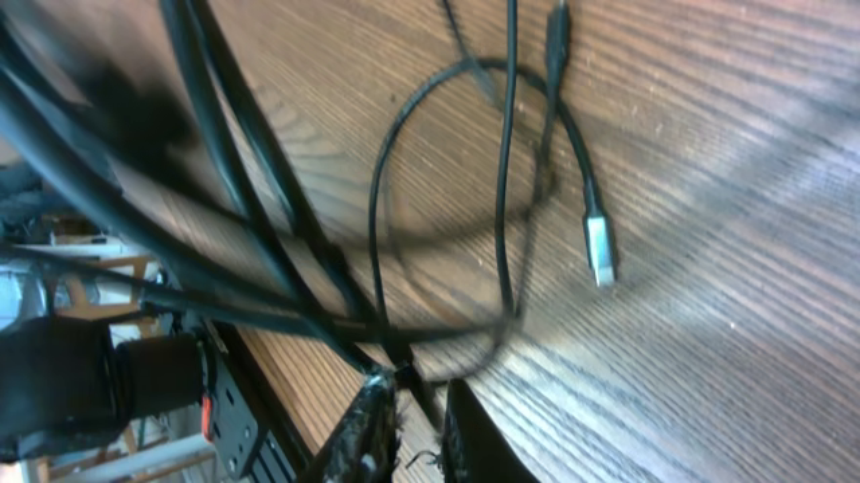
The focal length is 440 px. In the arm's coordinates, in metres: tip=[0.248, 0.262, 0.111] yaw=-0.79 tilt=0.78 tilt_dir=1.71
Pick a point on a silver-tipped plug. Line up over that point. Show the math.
Silver-tipped plug: at (598, 240)
Where the gripper would land: (599, 322)
Offset right in the image ≈ 0.000 m
Offset up in the image ≈ 0.035 m
Image right, in the arm's axes = (cos(yaw), sin(yaw)) = (cos(-0.79), sin(-0.79)) = (0.704, -0.710)
Image up, in the arm's axes = (-sin(yaw), cos(yaw)) = (0.710, 0.704)
Move = offset right × image right + offset up × image up = 0.000 × (0.704, -0.710) + 0.035 × (0.710, 0.704) = (0.025, 0.025) m
Goal = tip + move = (0.248, 0.262) + (0.025, 0.025) = (0.273, 0.287) m
Length of the move = √(0.025² + 0.025²) = 0.035 m
Lined up before moving (within 0.02 m)? 0.035 ≥ 0.02, so no
